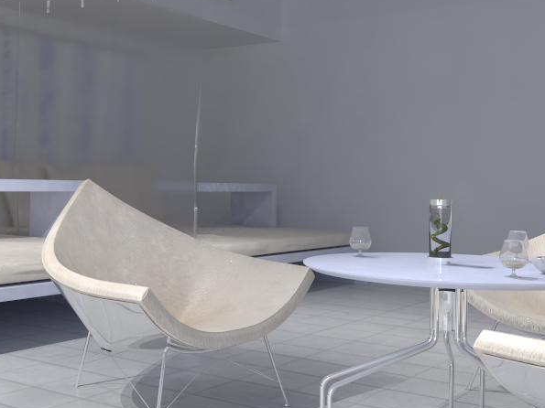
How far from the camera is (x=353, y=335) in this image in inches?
164

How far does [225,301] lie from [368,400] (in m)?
0.61

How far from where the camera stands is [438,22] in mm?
6378

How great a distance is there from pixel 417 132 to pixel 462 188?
1.85 ft

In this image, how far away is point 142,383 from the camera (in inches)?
119

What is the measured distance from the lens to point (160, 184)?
179 inches

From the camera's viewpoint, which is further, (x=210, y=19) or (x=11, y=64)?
(x=210, y=19)

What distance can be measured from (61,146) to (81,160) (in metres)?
0.18

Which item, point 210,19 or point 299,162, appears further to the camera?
point 299,162

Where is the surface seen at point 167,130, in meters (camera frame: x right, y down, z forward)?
(-0.59, -0.41, 4.53)

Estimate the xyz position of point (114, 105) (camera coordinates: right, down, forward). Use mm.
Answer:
(-933, -584, 4741)

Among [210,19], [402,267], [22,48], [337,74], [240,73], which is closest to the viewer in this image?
[402,267]

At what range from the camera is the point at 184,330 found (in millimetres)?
2307

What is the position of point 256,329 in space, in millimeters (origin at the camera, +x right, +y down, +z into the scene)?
(-54, 396, 2590)

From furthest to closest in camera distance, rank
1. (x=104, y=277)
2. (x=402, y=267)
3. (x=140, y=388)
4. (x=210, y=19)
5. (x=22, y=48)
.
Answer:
(x=210, y=19)
(x=22, y=48)
(x=140, y=388)
(x=104, y=277)
(x=402, y=267)

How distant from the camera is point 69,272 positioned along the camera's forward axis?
92.3 inches

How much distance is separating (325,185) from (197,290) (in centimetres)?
405

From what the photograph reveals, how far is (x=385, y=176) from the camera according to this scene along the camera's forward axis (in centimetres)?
663

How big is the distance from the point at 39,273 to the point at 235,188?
9.26ft

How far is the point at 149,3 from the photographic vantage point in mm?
4589

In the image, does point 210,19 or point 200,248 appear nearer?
point 200,248

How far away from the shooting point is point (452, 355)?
2613mm

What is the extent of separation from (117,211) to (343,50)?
13.9ft
